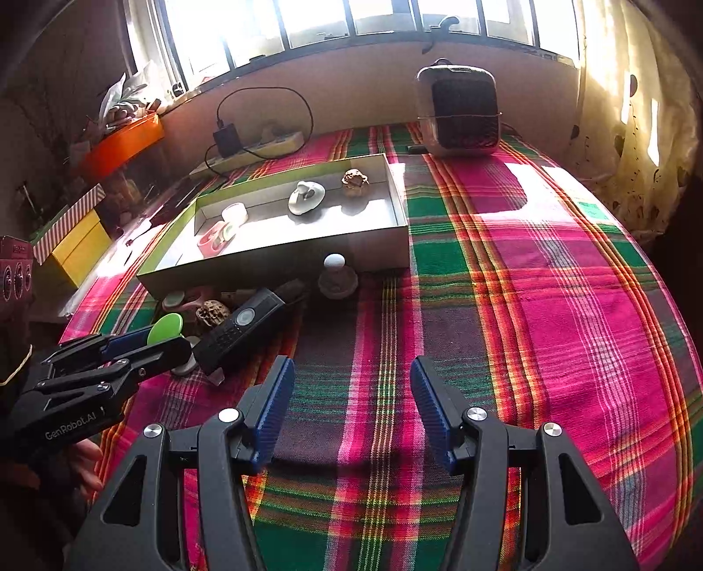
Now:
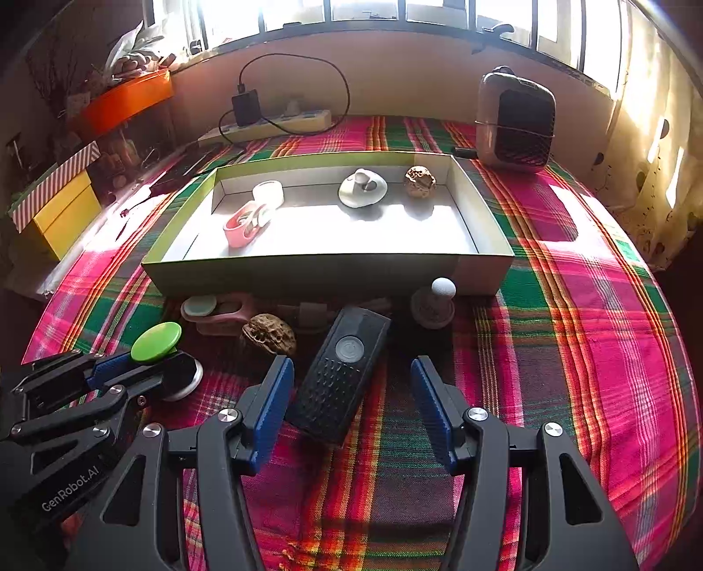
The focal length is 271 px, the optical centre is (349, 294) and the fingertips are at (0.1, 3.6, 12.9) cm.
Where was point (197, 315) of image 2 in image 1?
[171, 306]
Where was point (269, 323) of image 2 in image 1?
[210, 305]
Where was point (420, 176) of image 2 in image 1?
[351, 178]
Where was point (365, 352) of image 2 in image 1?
[255, 318]
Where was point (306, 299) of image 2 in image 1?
[243, 287]
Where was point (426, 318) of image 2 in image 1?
[329, 290]
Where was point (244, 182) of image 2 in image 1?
[218, 207]
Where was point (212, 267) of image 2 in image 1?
[183, 270]
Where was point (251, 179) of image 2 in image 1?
[223, 203]
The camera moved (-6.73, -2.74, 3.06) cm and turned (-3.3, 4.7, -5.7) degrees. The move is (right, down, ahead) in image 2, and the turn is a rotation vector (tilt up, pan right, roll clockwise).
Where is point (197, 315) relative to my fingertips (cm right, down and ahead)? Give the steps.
In image 1: (171, 306)
Lens distortion: too large to triangulate
Estimated depth ≈ 13.6 cm
Right of the camera ≈ -8.6 cm
Down from the camera ≈ 1.2 cm
From the fingertips = (right, down, depth) − fingertips = (-8.6, 1.2, 13.6) − (0.1, 3.6, 12.9) = (-8.7, -2.4, 0.7) cm
Would closing now pinch that exact spot? no
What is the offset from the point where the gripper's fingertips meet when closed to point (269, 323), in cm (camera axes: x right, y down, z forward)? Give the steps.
In image 1: (210, 305)
Lens distortion: too large to triangulate
Estimated depth ≈ 12.9 cm
Right of the camera ≈ -4.0 cm
Down from the camera ≈ 1.4 cm
From the fingertips = (right, down, depth) − fingertips = (-4.0, 1.4, 12.9) − (0.1, 3.6, 12.9) = (-4.1, -2.2, 0.0) cm
Would closing now pinch that exact spot? no
